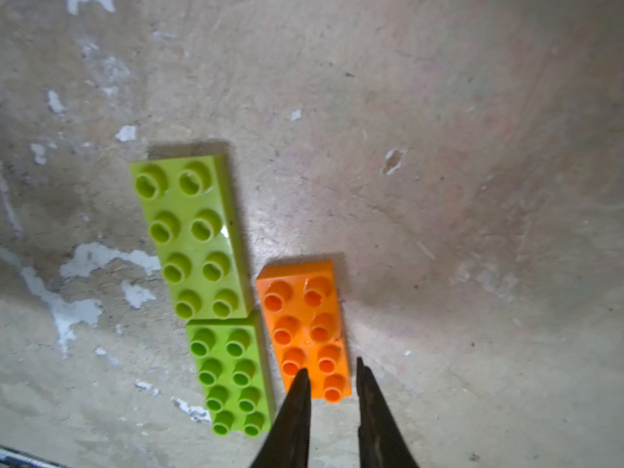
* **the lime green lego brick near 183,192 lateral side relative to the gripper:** left
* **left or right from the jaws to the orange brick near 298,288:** left
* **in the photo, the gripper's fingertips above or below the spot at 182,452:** above
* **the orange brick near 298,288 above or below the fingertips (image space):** above
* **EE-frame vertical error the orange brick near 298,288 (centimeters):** up: 2.1
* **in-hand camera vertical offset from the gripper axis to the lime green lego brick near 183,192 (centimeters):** up: 5.9
